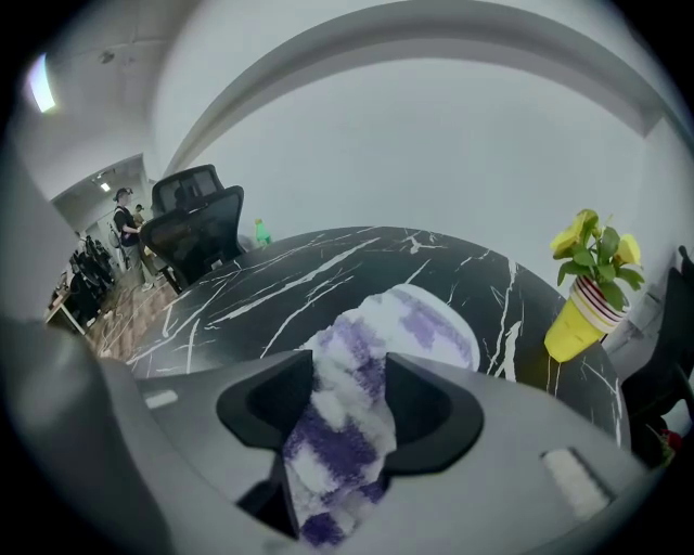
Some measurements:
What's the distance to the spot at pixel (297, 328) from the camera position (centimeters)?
19.2
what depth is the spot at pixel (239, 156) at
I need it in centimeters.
83.3
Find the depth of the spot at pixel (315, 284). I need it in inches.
10.3
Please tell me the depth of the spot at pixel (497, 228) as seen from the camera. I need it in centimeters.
50.8
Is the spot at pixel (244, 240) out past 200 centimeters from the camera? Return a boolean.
false
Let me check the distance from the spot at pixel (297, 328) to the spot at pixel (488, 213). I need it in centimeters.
73.3
